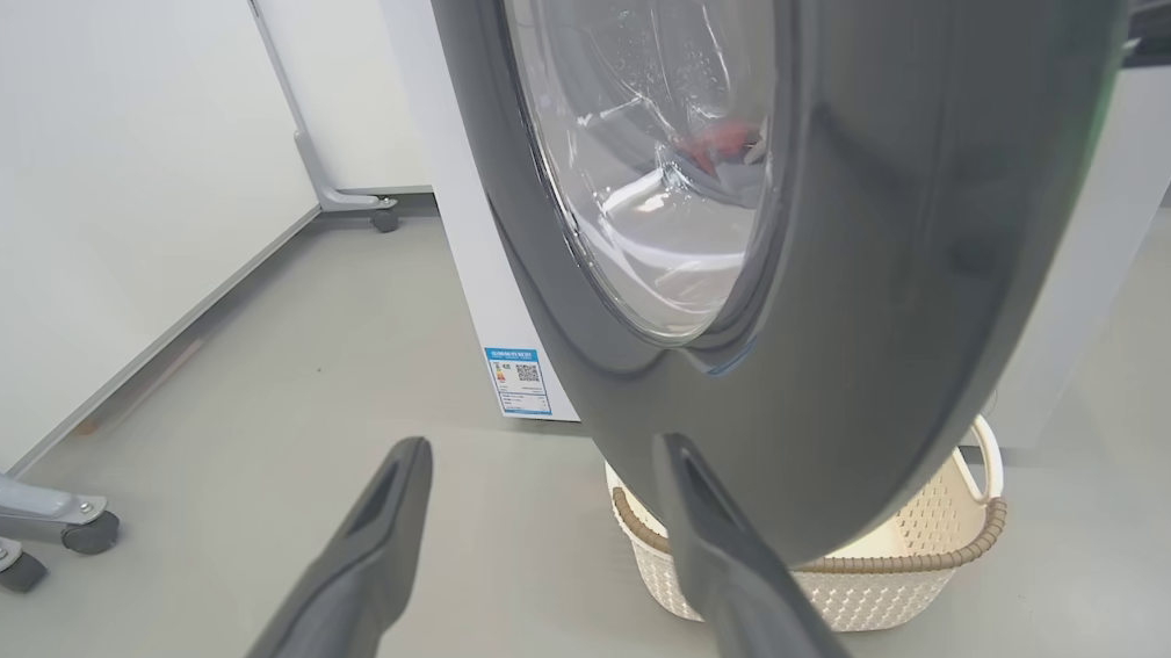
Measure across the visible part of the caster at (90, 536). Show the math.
True size ≈ 6.5 cm
Endpoints: (67, 547), (118, 525)
Size in the image = √((118 - 67)² + (547 - 525)²) = 56 px
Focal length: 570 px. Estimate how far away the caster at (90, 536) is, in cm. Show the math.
Distance from the camera = focal length · true size / size in the image = 570 · 6.5 / 56 = 66.2 cm
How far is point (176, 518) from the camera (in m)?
0.718
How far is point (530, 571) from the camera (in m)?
0.576
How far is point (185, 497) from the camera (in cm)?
74.4
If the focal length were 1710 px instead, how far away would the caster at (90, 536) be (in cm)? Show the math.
Distance from the camera = focal length · true size / size in the image = 1710 · 6.5 / 56 = 198.5 cm
